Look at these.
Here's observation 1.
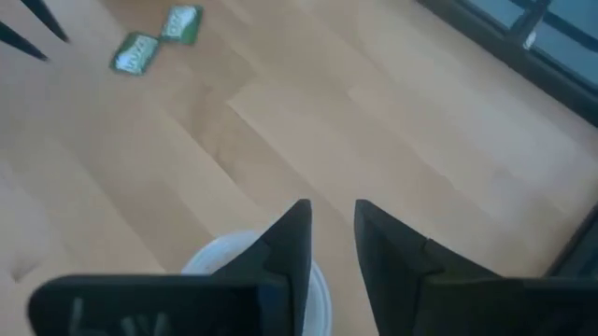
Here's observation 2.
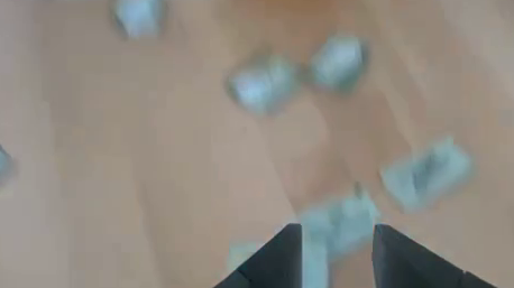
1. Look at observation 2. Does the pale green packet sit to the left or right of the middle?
Right.
